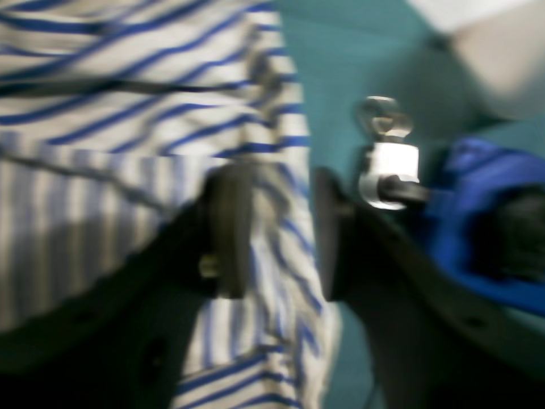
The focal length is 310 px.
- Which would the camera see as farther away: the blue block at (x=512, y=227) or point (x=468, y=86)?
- Point (x=468, y=86).
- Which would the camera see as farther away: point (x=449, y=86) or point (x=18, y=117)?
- Point (x=449, y=86).
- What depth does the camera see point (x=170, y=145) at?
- 189 millimeters.
